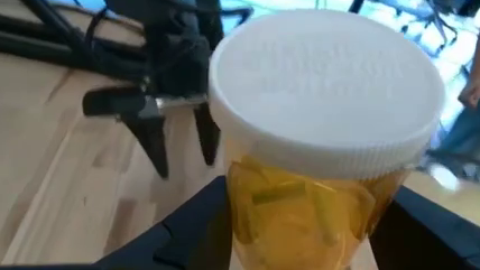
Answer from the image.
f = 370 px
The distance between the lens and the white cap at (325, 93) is 67 millimetres.
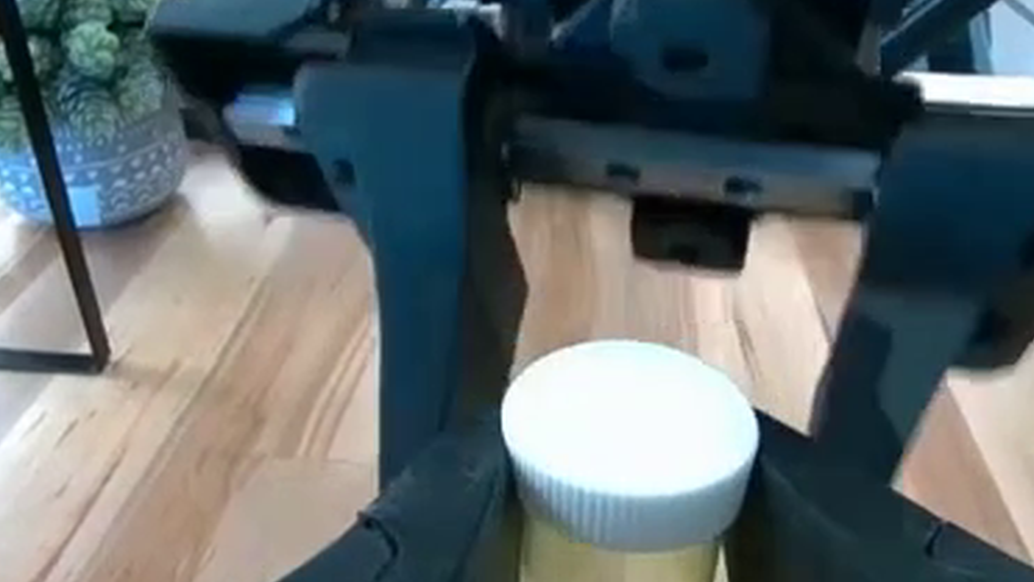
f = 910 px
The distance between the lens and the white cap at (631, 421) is 95 millimetres.
